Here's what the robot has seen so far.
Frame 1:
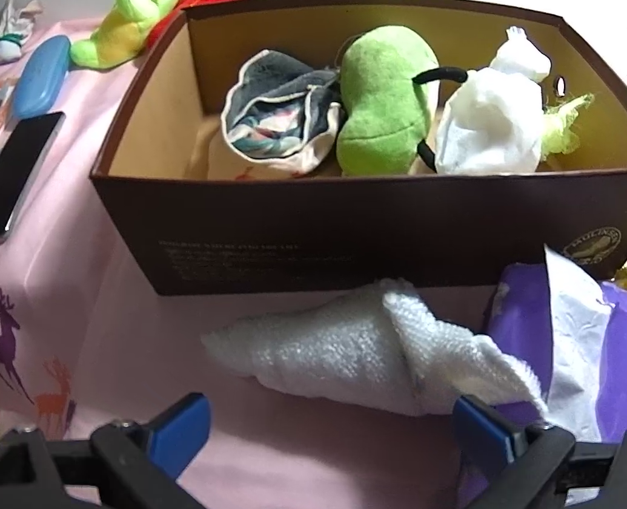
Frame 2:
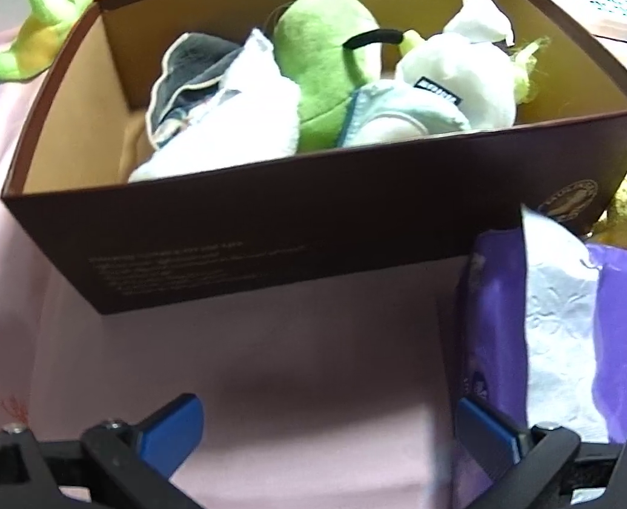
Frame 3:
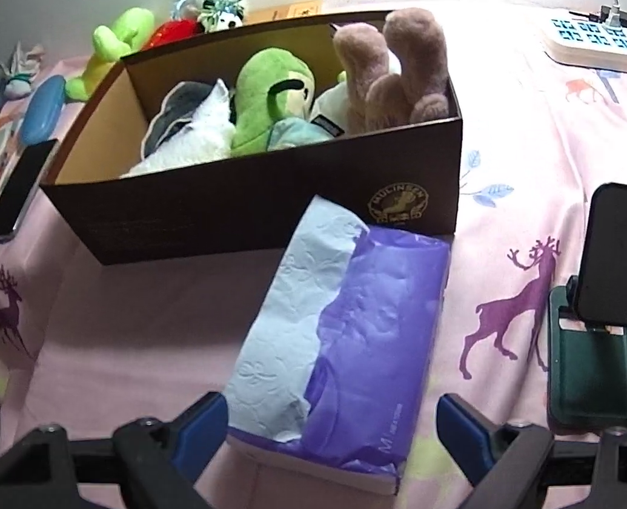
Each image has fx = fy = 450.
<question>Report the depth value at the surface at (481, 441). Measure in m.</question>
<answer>0.099</answer>
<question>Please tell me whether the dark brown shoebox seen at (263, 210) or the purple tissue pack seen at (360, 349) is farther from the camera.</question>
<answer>dark brown shoebox</answer>
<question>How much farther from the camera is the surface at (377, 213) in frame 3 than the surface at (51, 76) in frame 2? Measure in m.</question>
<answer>0.114</answer>
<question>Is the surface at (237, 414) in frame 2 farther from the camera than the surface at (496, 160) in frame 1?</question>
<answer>no</answer>
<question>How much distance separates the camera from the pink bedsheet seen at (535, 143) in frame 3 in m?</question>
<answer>0.397</answer>
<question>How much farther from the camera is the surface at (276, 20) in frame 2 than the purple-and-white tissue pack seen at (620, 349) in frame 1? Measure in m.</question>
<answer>0.147</answer>
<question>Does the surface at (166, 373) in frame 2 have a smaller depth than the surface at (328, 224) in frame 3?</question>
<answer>yes</answer>
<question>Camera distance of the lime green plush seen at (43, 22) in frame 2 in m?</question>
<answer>0.388</answer>
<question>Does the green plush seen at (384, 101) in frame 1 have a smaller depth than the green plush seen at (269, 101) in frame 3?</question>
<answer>yes</answer>
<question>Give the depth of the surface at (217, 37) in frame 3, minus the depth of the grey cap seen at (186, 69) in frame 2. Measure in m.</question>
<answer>0.114</answer>
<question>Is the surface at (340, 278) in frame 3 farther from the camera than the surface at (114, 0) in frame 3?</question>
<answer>no</answer>
